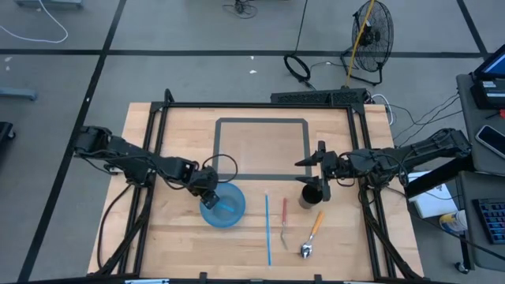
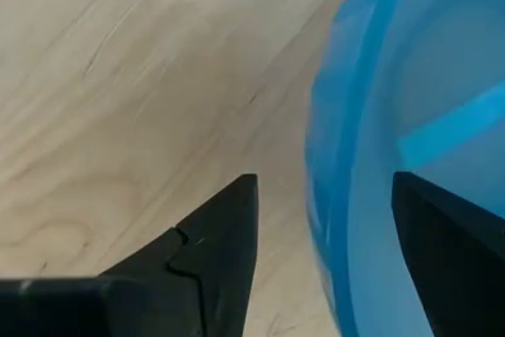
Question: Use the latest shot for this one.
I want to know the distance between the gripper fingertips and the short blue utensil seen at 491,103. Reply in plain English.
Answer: It measures 7.7 cm.

